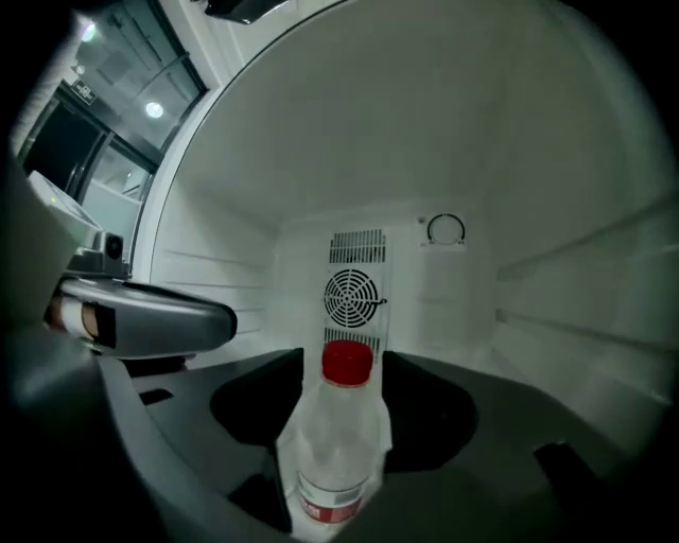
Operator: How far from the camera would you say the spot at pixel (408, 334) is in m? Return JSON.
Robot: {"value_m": 0.174}
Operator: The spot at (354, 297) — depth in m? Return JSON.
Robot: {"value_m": 0.204}
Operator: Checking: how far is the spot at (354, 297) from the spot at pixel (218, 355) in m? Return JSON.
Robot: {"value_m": 0.242}
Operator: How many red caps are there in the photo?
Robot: One
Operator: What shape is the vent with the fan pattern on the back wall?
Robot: It is round.
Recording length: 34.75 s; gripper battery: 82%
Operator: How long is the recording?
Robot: 34.75 s
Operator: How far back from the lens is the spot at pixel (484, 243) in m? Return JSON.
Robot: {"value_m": 0.140}
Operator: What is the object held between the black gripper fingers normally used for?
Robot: Holding a drink
